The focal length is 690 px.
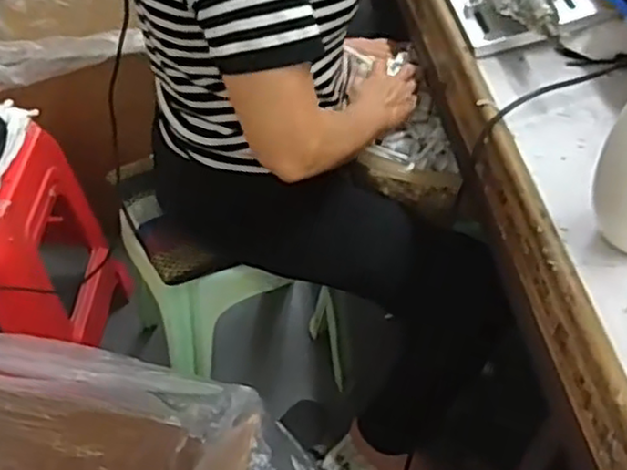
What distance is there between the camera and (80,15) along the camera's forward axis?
153.7 centimetres

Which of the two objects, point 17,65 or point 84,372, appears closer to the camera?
point 84,372

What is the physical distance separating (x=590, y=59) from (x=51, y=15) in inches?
46.44

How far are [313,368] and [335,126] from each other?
74.4cm

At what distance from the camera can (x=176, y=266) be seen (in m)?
0.911

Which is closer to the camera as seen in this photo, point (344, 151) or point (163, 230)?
point (344, 151)

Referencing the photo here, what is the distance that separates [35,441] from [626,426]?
63.9 cm

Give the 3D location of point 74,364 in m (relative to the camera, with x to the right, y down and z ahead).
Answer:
(-0.324, 0.176, 0.906)

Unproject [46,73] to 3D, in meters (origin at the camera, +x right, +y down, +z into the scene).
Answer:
(-0.471, -0.284, 1.198)

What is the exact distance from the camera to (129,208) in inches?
38.18

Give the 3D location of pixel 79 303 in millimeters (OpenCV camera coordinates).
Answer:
(-421, 124, 1210)

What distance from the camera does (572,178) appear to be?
662 mm

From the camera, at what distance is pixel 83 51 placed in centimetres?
124.8

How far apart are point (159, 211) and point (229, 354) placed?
17.83 inches

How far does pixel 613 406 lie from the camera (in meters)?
0.488

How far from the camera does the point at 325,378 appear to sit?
4.332 feet

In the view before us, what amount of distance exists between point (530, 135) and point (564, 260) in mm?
177

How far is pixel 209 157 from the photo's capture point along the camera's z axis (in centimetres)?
80.7

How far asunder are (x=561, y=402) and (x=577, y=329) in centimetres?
6.5

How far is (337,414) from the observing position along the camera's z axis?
129.8 cm

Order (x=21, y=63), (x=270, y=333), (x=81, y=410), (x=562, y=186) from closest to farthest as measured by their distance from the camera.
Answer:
(x=562, y=186) → (x=81, y=410) → (x=21, y=63) → (x=270, y=333)

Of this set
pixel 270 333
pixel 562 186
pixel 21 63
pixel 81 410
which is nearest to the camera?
pixel 562 186

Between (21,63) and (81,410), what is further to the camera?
(21,63)
